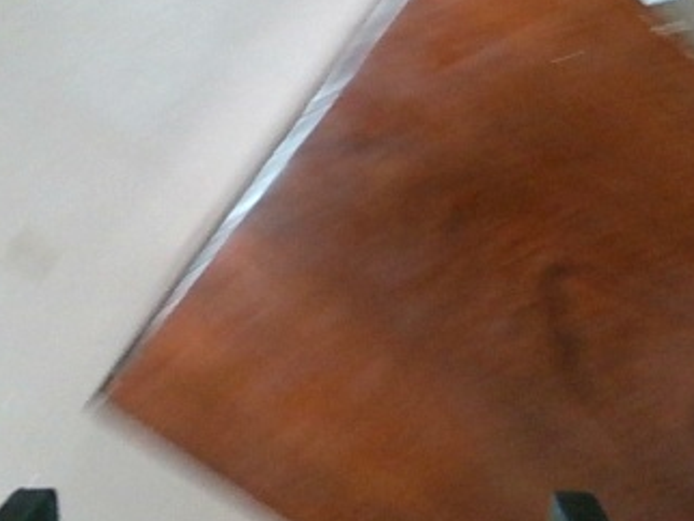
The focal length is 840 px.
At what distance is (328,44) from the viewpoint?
505 mm

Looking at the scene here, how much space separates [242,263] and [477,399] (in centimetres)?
11.1

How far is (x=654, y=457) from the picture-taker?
1.164ft

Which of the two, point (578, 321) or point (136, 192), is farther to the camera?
point (136, 192)

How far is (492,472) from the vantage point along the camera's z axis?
355 millimetres

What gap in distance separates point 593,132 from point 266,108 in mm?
252

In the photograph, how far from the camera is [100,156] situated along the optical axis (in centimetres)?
52.3

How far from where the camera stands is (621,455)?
0.354m

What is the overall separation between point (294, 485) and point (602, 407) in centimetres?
13.2

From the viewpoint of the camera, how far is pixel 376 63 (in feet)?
1.001

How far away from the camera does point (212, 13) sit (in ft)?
1.638

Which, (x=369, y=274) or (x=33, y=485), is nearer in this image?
(x=369, y=274)

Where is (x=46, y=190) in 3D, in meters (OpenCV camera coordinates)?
(-0.191, -0.045, 0.529)

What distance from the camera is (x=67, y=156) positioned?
1.715 feet

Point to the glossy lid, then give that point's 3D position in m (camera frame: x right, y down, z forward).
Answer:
(576, 319), at (0.092, 0.023, 0.336)

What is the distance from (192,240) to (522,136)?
283 millimetres

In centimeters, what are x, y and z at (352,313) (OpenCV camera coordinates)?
(0.2, 2.1, 33.3)

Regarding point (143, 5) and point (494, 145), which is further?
point (143, 5)
